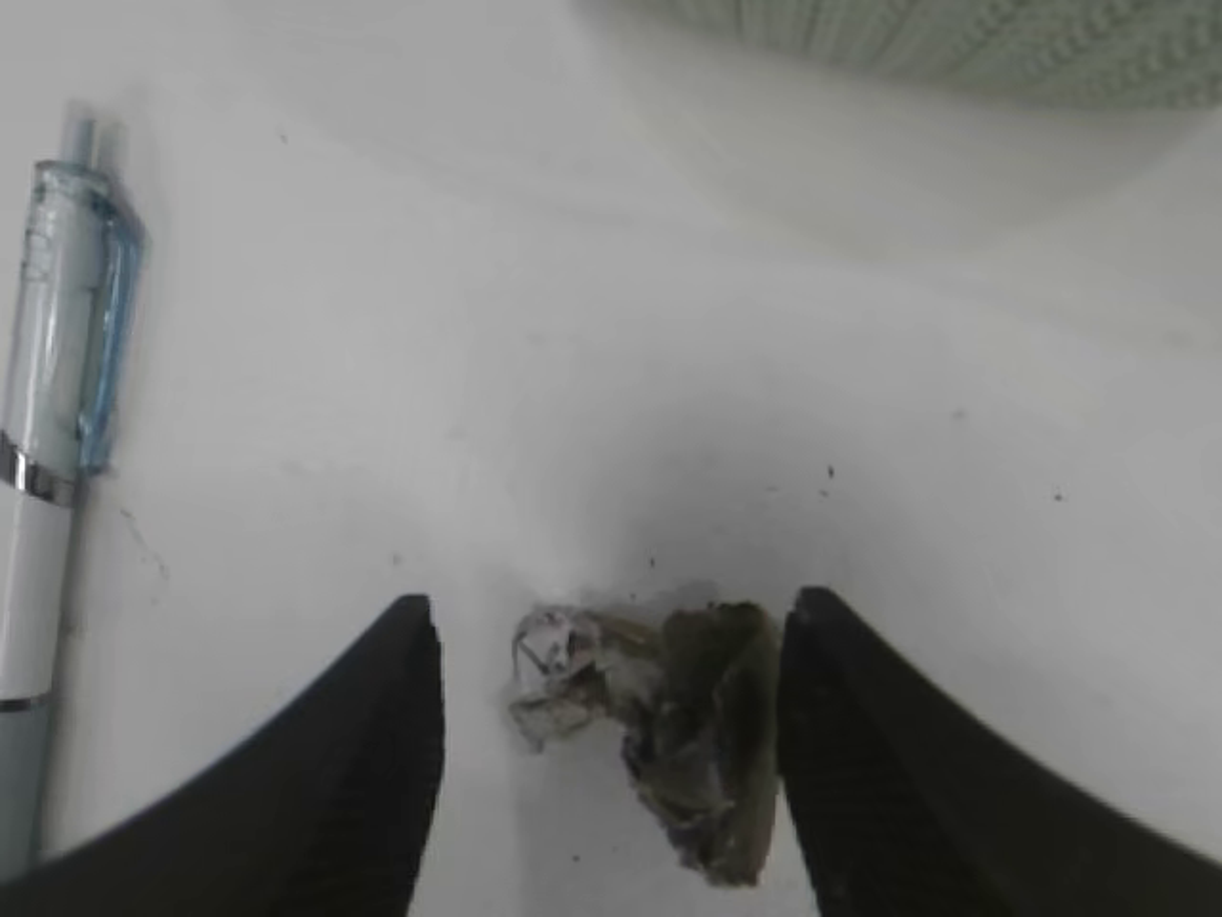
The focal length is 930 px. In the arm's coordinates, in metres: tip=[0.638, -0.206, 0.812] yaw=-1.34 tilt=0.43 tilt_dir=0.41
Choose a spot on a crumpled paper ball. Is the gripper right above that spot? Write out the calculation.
Crumpled paper ball: at (659, 736)
Going straight down, the gripper lands at: (616, 582)
Gap right in the picture ≈ 0.007 m
Gap up in the picture ≈ -0.014 m
Picture right, in the arm's axes = (cos(yaw), sin(yaw)) = (cos(-1.34), sin(-1.34)) = (0.229, -0.973)
Picture up, in the arm's axes = (-sin(yaw), cos(yaw)) = (0.973, 0.229)
Move = gap right * picture right + gap up * picture up = 0.007 * (0.229, -0.973) + (-0.014) * (0.973, 0.229) = (-0.012, -0.010) m
Goal = tip + move = (0.638, -0.206) + (-0.012, -0.010) = (0.626, -0.216) m
Length of the move = sqrt((-0.012)^2 + (-0.010)^2) = 0.016 m
Lined up (within 0.02 m)? 0.016 < 0.02, so yes
